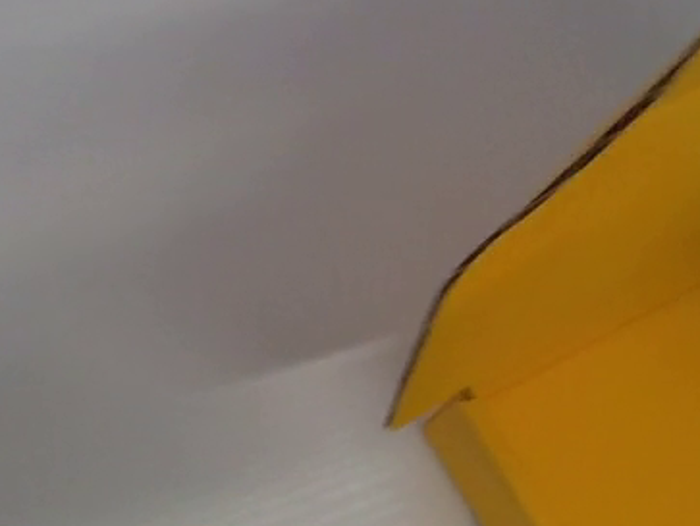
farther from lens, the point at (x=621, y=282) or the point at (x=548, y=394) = point at (x=548, y=394)
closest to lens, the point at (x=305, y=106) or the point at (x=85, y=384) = point at (x=85, y=384)
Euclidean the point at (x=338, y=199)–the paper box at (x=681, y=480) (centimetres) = 15.1
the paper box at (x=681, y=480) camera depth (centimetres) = 26.7
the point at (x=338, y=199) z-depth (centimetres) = 27.5
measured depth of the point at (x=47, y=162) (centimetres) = 25.1
